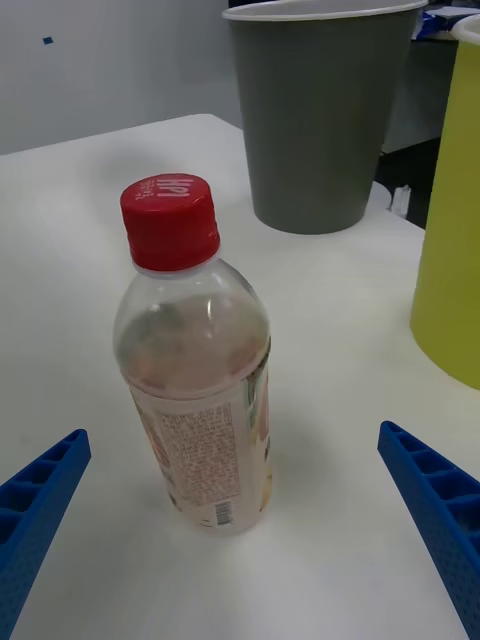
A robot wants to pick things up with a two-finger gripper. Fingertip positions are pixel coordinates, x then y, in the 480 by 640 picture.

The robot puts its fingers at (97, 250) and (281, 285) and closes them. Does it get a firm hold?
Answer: Yes

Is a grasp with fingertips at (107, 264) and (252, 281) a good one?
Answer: Yes

